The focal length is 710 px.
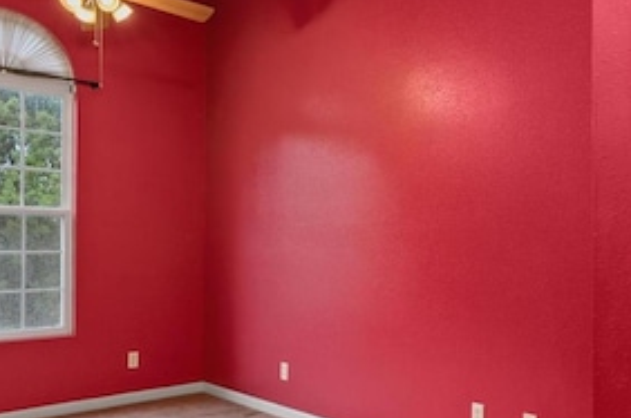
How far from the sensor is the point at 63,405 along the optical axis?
4962 millimetres

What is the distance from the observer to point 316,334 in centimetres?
453

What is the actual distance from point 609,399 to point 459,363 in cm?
201

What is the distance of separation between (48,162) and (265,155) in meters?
1.46

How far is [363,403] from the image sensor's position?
163 inches

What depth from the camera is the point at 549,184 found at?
3173mm

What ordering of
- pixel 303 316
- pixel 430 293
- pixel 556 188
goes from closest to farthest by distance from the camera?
1. pixel 556 188
2. pixel 430 293
3. pixel 303 316

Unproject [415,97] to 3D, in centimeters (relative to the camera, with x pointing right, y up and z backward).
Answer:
(56, 61, -388)

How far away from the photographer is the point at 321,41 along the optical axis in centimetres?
456

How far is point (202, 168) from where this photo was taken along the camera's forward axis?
5.66 metres

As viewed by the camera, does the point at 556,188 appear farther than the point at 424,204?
No

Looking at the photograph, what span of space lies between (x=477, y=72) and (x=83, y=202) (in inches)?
117

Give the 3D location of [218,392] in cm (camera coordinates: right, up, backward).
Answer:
(-72, -140, -540)

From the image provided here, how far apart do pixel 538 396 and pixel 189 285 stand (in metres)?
3.14

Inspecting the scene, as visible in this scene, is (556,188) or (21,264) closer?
(556,188)

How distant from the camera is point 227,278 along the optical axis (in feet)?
17.7

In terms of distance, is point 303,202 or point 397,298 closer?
point 397,298

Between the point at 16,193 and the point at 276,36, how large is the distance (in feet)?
6.63

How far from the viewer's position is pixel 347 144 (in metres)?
4.34

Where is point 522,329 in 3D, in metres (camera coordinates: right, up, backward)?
(0.99, -0.58, -3.28)

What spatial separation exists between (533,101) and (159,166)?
3108 millimetres

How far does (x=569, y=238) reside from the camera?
308cm

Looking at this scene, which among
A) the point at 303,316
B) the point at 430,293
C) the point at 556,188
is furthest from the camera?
the point at 303,316
